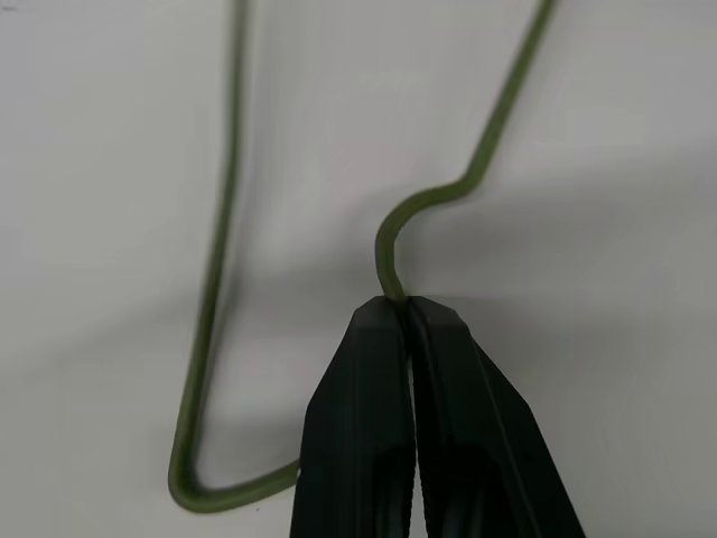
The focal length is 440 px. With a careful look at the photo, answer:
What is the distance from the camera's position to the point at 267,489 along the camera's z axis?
9.3 centimetres

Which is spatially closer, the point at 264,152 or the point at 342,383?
the point at 342,383

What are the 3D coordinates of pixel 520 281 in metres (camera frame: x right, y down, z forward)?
(0.037, 0.003, 0.098)

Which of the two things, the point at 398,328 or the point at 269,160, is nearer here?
the point at 398,328

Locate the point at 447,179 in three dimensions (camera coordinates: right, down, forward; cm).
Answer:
(2.2, -2.1, 10.3)

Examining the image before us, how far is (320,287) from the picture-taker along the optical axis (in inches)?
4.02

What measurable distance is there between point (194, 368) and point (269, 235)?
3.5 cm

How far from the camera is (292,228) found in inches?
4.12

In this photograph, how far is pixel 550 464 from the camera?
0.197 feet

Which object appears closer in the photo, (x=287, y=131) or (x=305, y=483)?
(x=305, y=483)

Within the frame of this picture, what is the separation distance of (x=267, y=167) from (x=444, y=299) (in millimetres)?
53

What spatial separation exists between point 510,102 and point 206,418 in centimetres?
10.0

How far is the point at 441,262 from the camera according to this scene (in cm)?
10.1

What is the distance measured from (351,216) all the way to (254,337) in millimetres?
36

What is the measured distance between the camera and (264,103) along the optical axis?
110 millimetres

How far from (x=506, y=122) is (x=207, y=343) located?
0.086 meters

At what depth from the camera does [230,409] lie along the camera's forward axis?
0.324 ft

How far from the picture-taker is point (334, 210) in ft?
0.342

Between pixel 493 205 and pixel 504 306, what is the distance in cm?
2.3

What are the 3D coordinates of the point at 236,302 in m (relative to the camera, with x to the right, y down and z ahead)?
(-0.027, 0.008, 0.104)

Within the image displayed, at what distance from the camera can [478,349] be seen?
7.7 centimetres
